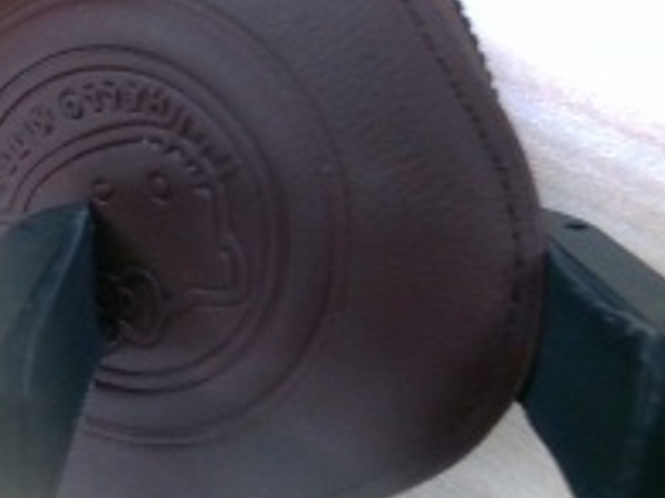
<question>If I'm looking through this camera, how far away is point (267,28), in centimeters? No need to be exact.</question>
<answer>Around 9 centimeters</answer>
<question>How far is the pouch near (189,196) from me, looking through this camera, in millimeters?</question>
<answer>Around 96 millimeters</answer>
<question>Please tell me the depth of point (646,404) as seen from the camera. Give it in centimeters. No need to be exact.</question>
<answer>Around 7 centimeters</answer>
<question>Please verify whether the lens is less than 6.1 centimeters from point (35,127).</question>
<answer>No</answer>
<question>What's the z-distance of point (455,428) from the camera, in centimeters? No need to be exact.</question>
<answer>Around 10 centimeters</answer>
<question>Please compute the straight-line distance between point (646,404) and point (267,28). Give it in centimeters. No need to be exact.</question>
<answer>Around 6 centimeters</answer>
